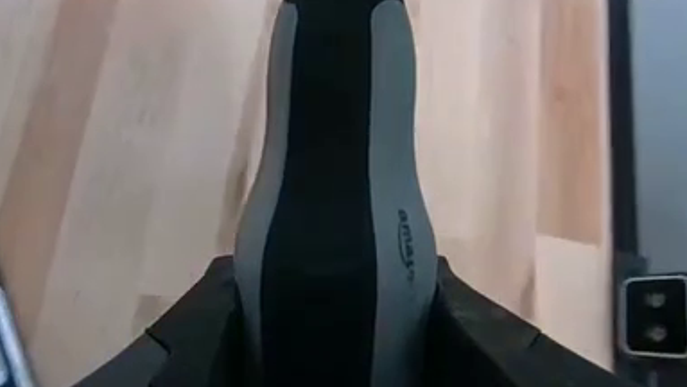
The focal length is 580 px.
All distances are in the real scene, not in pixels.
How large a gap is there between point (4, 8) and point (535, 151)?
0.318m

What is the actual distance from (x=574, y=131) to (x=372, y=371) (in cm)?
35.0

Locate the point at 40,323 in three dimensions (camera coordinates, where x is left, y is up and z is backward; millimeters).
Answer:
(141, -61, -257)

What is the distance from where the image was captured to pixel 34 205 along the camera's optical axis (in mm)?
268

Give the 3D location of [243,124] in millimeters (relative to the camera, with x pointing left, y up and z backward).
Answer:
(56, 38, -315)

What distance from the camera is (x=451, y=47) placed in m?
0.376

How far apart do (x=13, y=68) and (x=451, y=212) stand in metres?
0.251

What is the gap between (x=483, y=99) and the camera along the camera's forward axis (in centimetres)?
37.4

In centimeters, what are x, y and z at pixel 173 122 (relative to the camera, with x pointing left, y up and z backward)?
(9.1, 3.8, -30.2)

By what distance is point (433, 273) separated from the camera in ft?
0.281

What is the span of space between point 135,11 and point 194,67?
45 mm

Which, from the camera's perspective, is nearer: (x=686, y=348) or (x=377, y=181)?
(x=377, y=181)

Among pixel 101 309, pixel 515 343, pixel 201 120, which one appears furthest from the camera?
pixel 201 120

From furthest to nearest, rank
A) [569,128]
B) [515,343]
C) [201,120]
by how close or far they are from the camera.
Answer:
[569,128]
[201,120]
[515,343]

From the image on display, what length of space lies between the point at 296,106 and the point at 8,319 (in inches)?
9.00

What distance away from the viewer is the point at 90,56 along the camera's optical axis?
0.295m

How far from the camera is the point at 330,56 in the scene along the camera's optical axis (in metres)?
0.080

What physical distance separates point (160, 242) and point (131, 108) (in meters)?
0.073

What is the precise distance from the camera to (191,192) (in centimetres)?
29.6

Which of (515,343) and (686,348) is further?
(686,348)

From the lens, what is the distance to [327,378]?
3.10 inches

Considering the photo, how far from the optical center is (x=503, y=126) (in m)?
0.374

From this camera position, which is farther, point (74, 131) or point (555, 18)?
point (555, 18)
